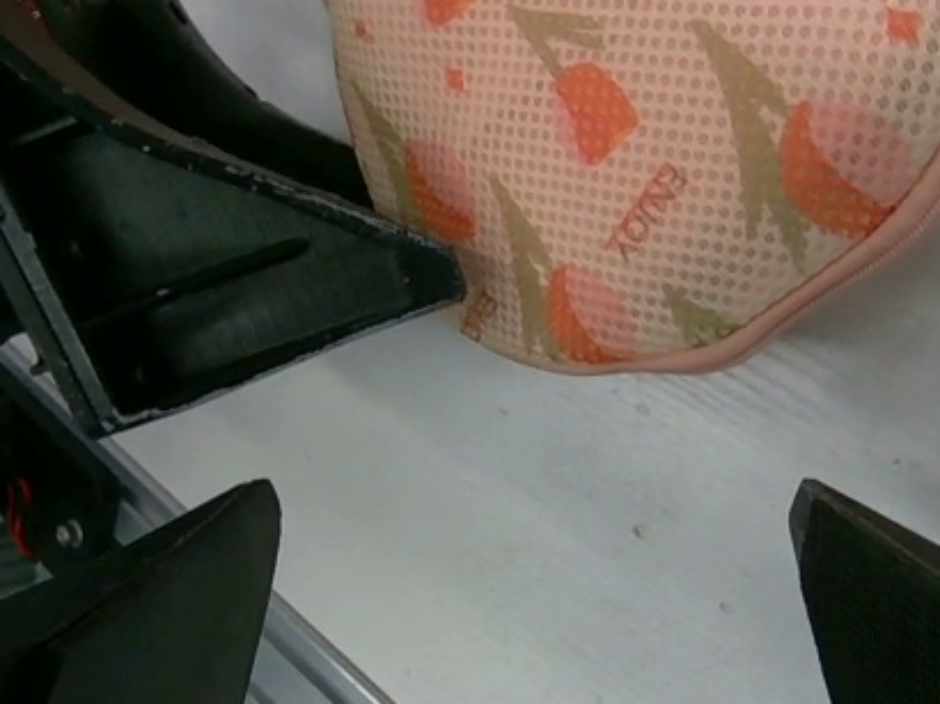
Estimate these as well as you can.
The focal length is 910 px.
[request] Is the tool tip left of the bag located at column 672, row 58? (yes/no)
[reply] Yes
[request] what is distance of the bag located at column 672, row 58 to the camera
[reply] Approximately 18.3cm
